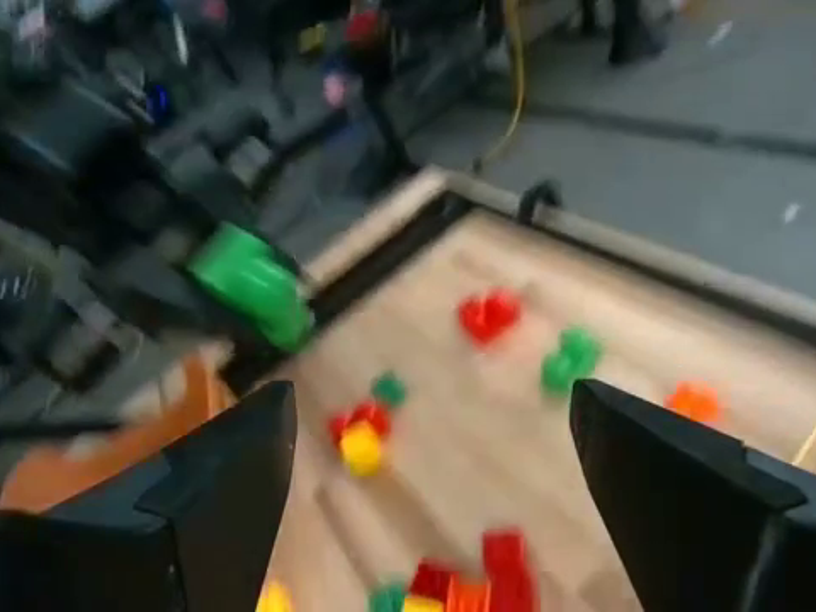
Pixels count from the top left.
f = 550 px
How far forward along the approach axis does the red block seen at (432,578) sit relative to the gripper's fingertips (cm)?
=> 23.4
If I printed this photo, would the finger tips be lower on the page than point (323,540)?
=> no
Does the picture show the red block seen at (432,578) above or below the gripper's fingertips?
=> below
